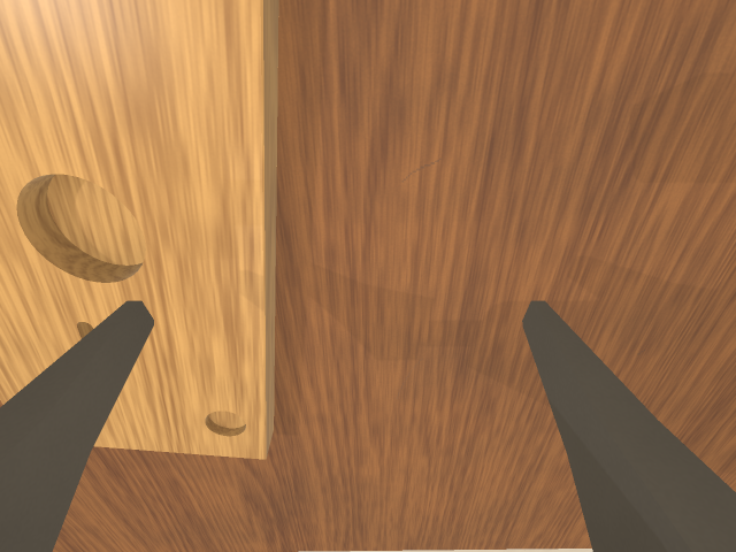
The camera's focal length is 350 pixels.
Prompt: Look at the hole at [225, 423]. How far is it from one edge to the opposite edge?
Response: ~2 cm

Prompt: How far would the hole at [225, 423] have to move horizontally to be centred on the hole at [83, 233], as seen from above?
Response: ~10 cm

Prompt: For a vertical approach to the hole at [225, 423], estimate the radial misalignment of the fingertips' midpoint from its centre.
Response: ~11 cm

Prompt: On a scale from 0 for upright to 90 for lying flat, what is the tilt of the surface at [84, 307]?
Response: ~90°

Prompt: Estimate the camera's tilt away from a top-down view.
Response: ~32°

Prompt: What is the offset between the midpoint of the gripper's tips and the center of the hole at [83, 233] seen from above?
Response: ~9 cm

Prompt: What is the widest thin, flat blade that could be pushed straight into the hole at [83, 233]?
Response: ~4 cm

